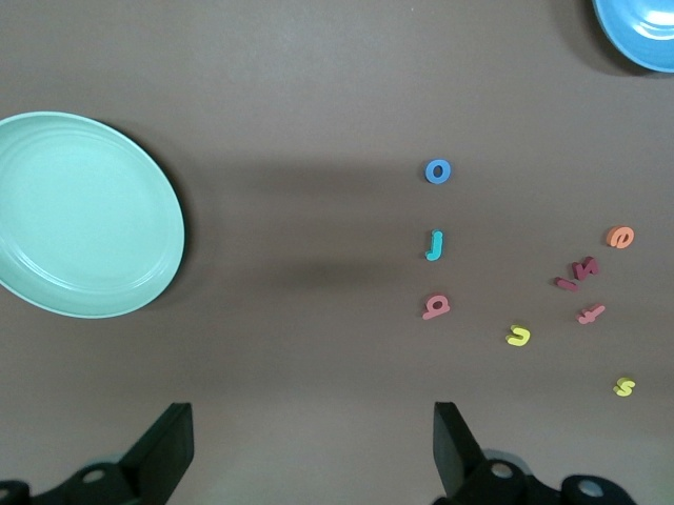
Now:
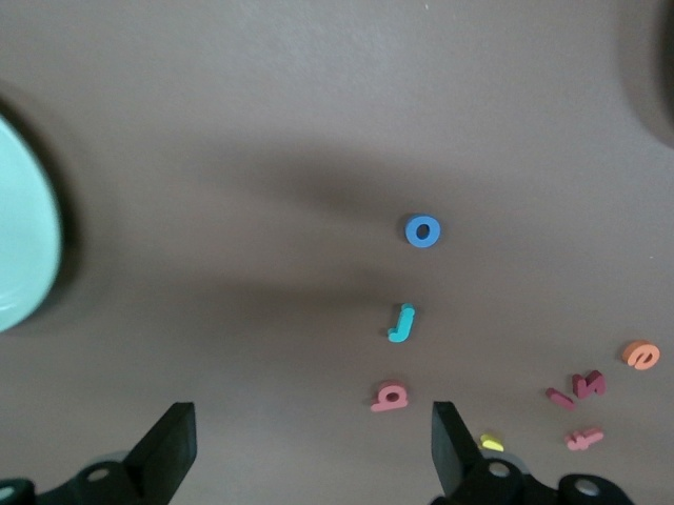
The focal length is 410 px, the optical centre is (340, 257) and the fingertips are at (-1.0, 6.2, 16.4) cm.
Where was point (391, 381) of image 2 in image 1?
[434, 293]
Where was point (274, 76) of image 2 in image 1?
[313, 79]
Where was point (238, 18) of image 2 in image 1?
[283, 44]
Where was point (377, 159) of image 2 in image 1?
[395, 124]
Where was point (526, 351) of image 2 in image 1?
[532, 251]
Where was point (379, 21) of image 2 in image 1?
[381, 26]
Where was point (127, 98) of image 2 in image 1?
[214, 117]
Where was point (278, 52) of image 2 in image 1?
[313, 61]
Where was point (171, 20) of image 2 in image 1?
[237, 54]
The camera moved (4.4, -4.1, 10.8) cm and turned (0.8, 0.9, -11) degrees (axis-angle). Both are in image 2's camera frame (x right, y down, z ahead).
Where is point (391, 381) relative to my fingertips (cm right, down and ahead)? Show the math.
Match in image 1: (434, 293)
Lens distortion: small
With the camera's turn undone = (434, 293) rotated by (-0.8, -0.9, 11) degrees = (418, 315)
Parallax in y = 315 - 381 = -66 px
Pixels from centre = 315 - 257 = 58 px
Depth = (focal length * move down - pixels from centre * move ahead) / parallax = (410 * (-4.1) - 58 * 10.8) / (-66) = (-1681 - 626.4) / (-66) = -2307.4 / (-66) = 35.0 cm
Right of the camera = (x - centre x) * depth / focal length = (391 - 340) * 35.0 / 410 = 4.4 cm
Down from the camera = (y - centre y) * depth / focal length = (381 - 257) * 35.0 / 410 = 10.6 cm
From the fingertips = (right, down, depth) - fingertips = (4.4, 10.6, 35.0) - (-1.0, 6.2, 16.4) = (5.4, 4.4, 18.6) cm
Is that point where the fingertips would close? no
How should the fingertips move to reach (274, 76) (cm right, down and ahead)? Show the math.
Match in image 1: (313, 79)
Lens distortion: small
With the camera's turn undone = (313, 79) rotated by (-0.8, -0.9, 11) degrees = (340, 83)
Parallax in x = 340 - 274 = 66 px
Pixels from centre = 340 - 340 = 0 px
Depth = (focal length * move right - pixels from centre * move ahead) / parallax = (410 * 4.4 - 0 * 10.8) / 66 = (1804 - 0) / 66 = 1804 / 66 = 27.3 cm
Right of the camera = (x - centre x) * depth / focal length = (274 - 340) * 27.3 / 410 = -4.4 cm
Down from the camera = (y - centre y) * depth / focal length = (76 - 257) * 27.3 / 410 = -12.1 cm
From the fingertips = (right, down, depth) - fingertips = (-4.4, -12.1, 27.3) - (-1.0, 6.2, 16.4) = (-3.4, -18.3, 10.9) cm
Is that point where the fingertips would close? no
